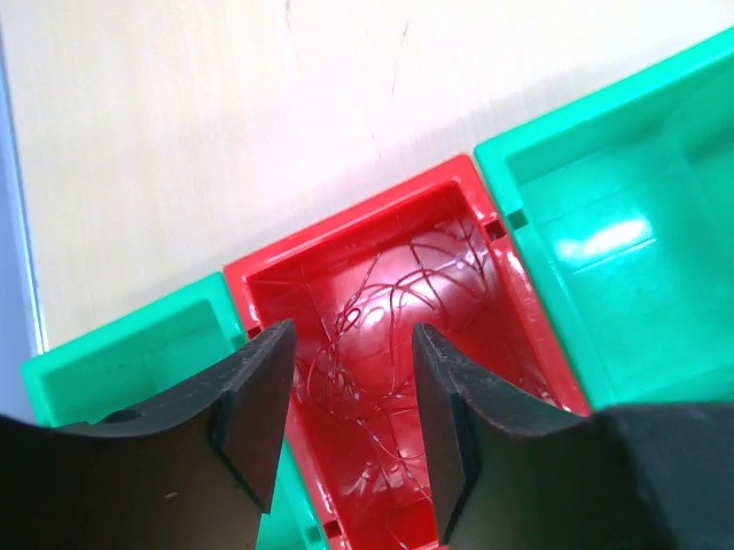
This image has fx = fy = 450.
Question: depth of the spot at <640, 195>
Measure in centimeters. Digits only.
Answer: 23.9

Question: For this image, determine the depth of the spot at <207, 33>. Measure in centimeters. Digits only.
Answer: 29.5

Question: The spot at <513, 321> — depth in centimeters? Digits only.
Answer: 19.6

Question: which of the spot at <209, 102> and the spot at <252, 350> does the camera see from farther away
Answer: spot at <209, 102>

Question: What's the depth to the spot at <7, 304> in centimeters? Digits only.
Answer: 33.3

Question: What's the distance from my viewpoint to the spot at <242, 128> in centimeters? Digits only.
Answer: 28.8

